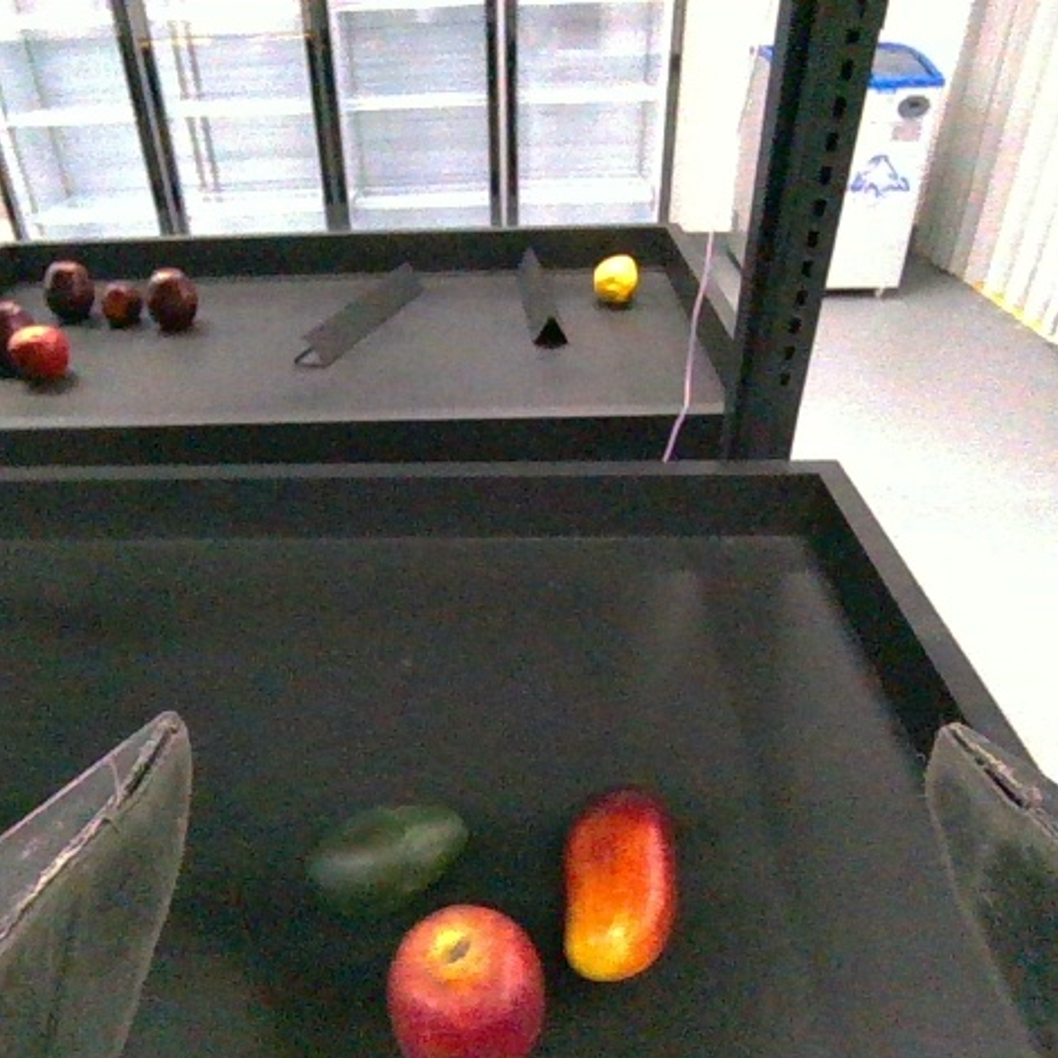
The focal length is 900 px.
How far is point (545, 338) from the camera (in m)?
1.290
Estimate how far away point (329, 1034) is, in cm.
46.9
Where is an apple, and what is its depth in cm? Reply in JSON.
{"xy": [464, 991], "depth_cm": 43.3}
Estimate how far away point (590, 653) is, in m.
0.734
